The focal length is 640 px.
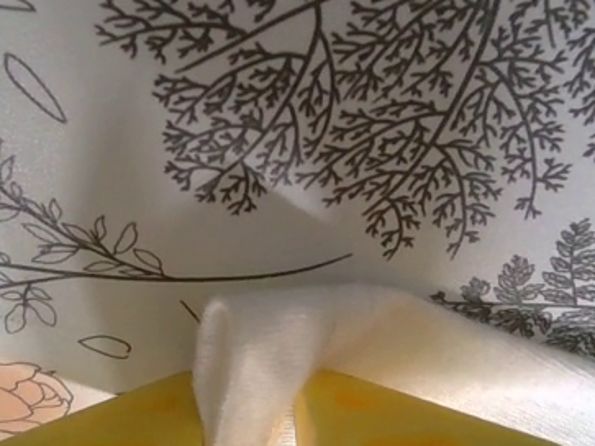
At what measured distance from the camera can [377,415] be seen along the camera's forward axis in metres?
0.077

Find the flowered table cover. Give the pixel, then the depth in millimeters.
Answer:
(376, 12), 62 millimeters

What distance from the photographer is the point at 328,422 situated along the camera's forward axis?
0.076 meters

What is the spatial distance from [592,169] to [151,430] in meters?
0.059

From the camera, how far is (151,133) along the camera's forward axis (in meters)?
0.069

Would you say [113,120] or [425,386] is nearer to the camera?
[113,120]

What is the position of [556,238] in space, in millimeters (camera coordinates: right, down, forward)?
(32, 2, 82)

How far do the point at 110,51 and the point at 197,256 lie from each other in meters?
0.028

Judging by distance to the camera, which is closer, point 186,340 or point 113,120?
point 113,120

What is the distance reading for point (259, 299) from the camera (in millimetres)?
84

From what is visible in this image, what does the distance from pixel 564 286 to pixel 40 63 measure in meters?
0.070

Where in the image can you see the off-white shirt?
(507, 364)

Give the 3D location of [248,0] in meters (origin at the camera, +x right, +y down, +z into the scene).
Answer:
(-0.005, -0.022, 0.060)

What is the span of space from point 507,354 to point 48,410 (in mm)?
67

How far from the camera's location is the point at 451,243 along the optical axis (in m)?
0.081

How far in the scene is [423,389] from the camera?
97 mm

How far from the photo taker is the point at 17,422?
0.097m

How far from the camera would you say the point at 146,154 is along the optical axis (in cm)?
7.0
